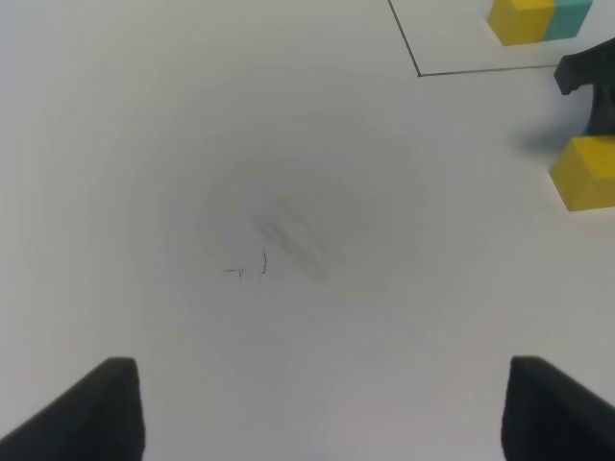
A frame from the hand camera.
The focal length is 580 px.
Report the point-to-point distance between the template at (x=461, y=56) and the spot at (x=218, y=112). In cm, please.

23.2 centimeters

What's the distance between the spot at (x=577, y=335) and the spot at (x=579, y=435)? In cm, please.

31.6 centimeters

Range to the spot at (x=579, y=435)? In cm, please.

9.4 centimeters

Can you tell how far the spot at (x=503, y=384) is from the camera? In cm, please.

35.8 centimeters

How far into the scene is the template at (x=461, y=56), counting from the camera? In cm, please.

54.1 centimeters

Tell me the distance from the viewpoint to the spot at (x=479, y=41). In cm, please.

55.4 centimeters

